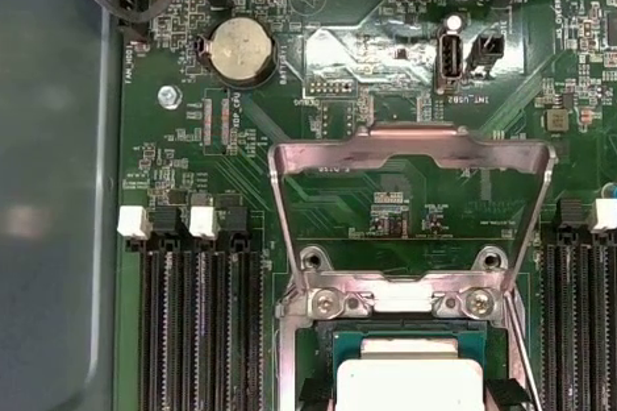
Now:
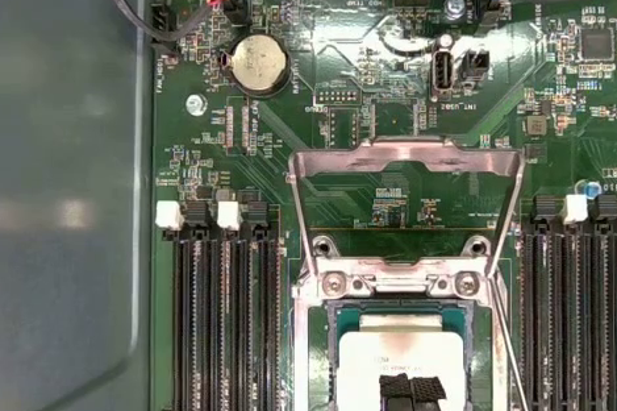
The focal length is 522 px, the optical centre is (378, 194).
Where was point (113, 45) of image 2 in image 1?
[74, 28]
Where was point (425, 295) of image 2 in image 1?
[431, 315]
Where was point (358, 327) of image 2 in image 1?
[359, 353]
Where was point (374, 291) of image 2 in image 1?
[372, 311]
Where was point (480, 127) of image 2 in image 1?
[493, 122]
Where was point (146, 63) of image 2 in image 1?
[113, 50]
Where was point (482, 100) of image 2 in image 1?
[494, 92]
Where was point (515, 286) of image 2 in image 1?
[534, 304]
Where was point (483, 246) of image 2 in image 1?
[497, 259]
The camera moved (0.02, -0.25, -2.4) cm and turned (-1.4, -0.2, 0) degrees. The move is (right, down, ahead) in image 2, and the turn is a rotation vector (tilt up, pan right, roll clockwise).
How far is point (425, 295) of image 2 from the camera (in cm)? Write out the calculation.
In image 1: (431, 315)
Lens distortion: small
Without the rotation = (431, 315) rotated by (1.4, 0.2, 0) degrees = (433, 302)
Shift in x = 433 - 425 = 8 px, too small to triangulate
Estimated depth ≈ 18.2 cm
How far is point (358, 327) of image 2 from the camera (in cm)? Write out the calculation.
In image 1: (359, 353)
Lens distortion: small
Without the rotation = (359, 353) rotated by (1.4, 0.2, 0) degrees = (361, 339)
Shift in y = 339 - 327 = 12 px
Pixels from centre = 339 - 194 = 145 px
Depth = (focal length × move down - pixels from centre × move ahead) / shift = (522 × (-0.25) - 145 × (-2.4)) / 12 = (-130.5 - (-348)) / 12 = 217.5 / 12 = 18.1 cm
